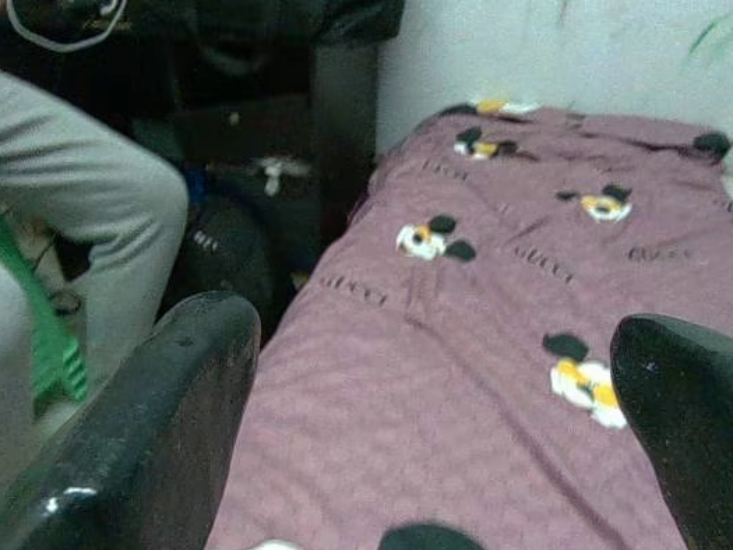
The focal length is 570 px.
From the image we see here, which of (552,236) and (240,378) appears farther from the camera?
(552,236)

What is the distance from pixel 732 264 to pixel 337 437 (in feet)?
2.099

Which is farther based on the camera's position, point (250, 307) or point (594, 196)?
point (594, 196)

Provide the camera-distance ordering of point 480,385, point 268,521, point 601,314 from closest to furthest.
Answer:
point 268,521 → point 480,385 → point 601,314

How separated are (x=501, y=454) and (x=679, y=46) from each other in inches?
40.44

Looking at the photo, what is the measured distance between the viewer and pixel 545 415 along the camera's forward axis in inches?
21.57

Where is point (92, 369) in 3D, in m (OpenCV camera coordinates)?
(-0.463, 0.160, 0.993)

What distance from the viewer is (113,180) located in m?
0.888

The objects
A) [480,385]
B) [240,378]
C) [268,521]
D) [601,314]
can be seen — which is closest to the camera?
[240,378]

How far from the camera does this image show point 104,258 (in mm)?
934

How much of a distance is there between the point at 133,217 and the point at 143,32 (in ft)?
1.178

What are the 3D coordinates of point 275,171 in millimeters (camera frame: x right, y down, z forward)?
(-177, -203, 1137)

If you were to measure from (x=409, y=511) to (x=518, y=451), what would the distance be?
0.392 feet

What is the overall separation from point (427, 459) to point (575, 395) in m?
0.180

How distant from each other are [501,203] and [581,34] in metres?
0.495

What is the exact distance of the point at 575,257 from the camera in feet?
2.677

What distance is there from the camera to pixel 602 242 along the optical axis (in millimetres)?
852

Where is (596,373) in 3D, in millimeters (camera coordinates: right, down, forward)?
(249, 107, 604)

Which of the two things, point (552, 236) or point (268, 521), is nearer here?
point (268, 521)

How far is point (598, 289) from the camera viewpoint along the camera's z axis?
74.6 cm

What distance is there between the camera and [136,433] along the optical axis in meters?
0.062

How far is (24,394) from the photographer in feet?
2.502

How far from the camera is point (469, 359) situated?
2.040ft
